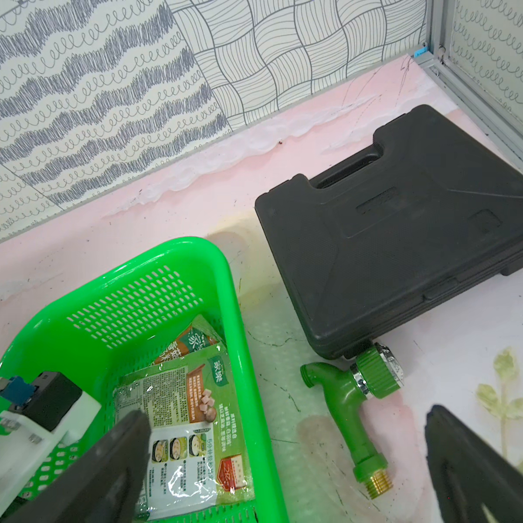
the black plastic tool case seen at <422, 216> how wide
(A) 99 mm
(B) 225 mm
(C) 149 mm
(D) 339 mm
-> (B) 225 mm
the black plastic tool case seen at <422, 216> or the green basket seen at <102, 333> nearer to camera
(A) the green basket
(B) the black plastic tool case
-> (B) the black plastic tool case
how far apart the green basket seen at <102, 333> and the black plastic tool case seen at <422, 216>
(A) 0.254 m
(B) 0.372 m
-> (B) 0.372 m
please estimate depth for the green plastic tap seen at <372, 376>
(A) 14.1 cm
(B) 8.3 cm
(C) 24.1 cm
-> (C) 24.1 cm
